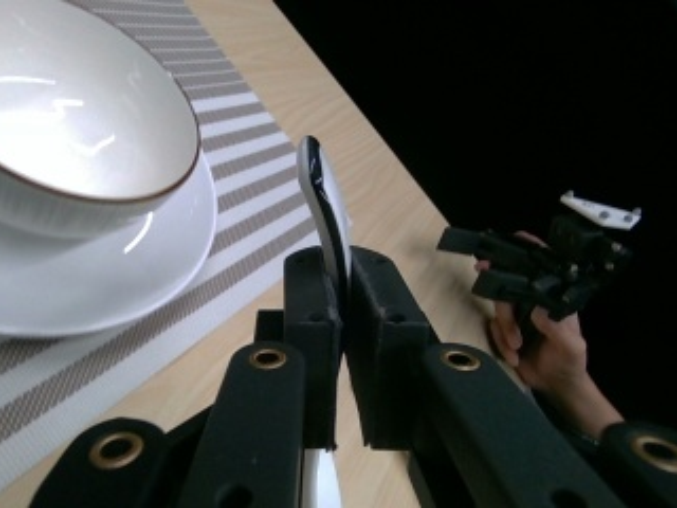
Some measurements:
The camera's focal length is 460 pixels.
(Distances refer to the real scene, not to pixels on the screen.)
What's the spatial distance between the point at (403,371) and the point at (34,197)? 0.143 m
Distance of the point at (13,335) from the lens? 0.166 m
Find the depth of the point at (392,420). 0.081 m
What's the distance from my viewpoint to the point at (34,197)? 0.151 m
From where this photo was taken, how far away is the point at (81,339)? 0.200 m
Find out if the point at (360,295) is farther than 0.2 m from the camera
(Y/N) N
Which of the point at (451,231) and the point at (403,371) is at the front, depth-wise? the point at (403,371)
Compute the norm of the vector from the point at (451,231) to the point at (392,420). 0.369 m
